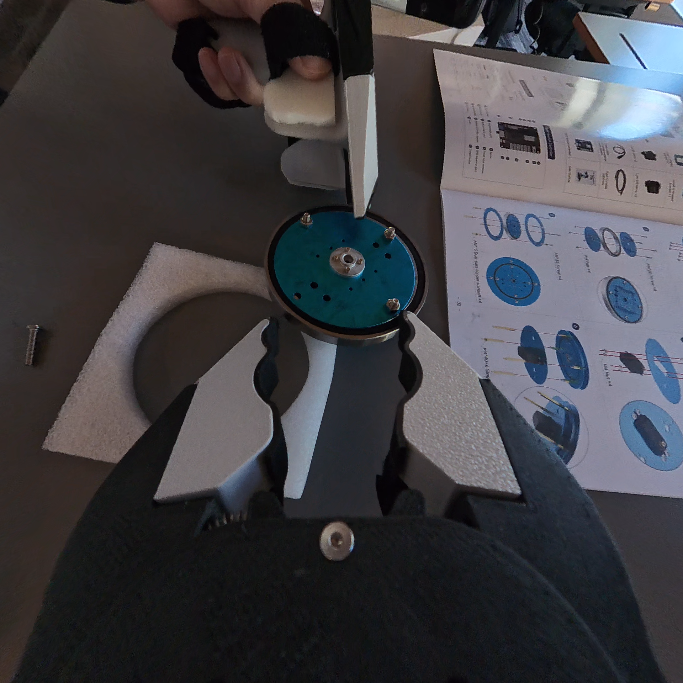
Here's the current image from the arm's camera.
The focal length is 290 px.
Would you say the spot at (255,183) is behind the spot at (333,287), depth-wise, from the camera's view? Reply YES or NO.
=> YES
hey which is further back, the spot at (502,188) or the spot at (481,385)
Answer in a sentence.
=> Of the spot at (502,188) and the spot at (481,385), the camera is farther from the spot at (502,188).
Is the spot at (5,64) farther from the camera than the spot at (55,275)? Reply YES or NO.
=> YES
